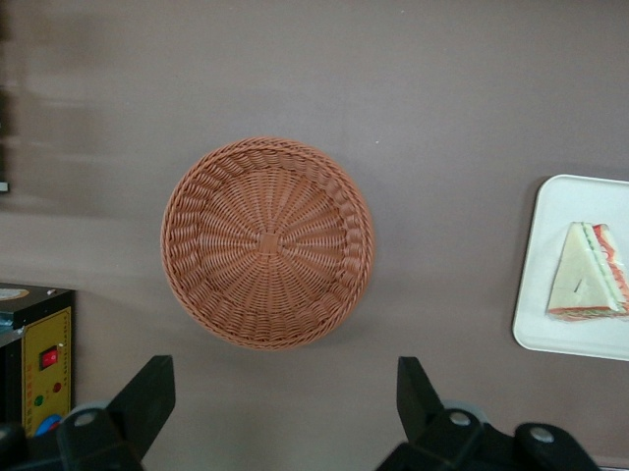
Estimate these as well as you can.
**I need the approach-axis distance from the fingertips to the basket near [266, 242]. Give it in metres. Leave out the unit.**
0.401

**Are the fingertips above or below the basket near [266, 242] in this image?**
below

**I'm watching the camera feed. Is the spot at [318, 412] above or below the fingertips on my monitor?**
below

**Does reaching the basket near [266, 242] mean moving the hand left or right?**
left

